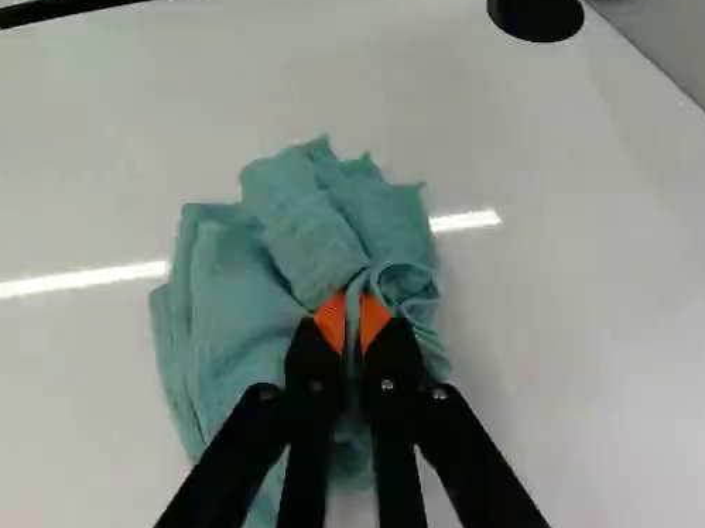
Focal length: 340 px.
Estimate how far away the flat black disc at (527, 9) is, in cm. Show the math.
Real span: about 9.2 cm
Edges: (486, 5), (584, 15)
Span in pixels = sqrt((584 - 486)^2 + (15 - 5)^2) = 99 px
Depth = focal length * real span / span in pixels = 340 * 9.2 / 99 = 31.6 cm
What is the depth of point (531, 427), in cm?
19.1
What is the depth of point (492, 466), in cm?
9.8
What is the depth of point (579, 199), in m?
0.244
